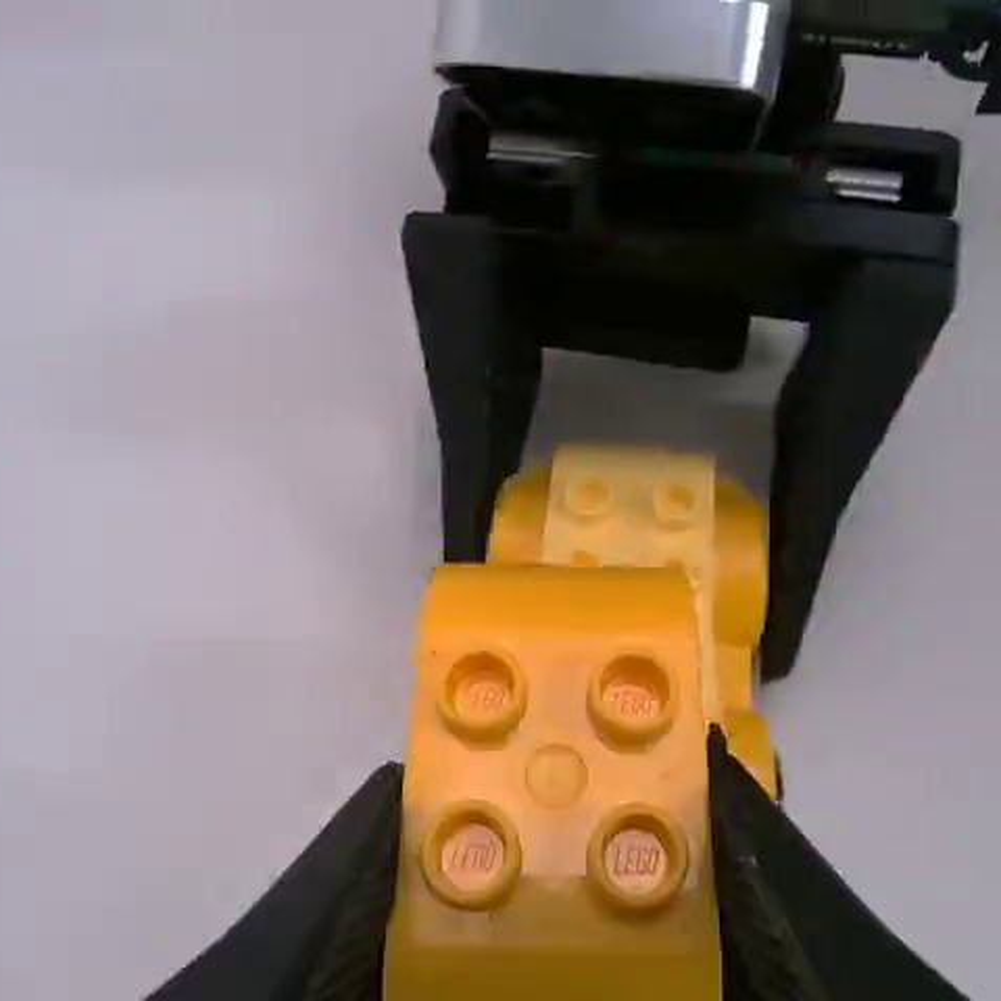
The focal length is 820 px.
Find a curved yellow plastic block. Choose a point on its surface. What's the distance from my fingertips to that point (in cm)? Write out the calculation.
Where the fingertips would meet: at (558, 804), depth ≈ 9.5 cm
Curved yellow plastic block: at (557, 845), depth ≈ 8.2 cm
Forward = object depth - fingertip depth = 8.2 - 9.5 = -1.3 cm
Right of the fingertips ≈ 0.0 cm
Down from the fingertips ≈ 0.0 cm
Distance = √(forward² + right² + down²) = √((-1.3)² + 0.0² + 0.0²) = 1.3 cm
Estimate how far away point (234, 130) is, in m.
0.295
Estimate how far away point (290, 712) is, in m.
0.177
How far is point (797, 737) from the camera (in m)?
0.171
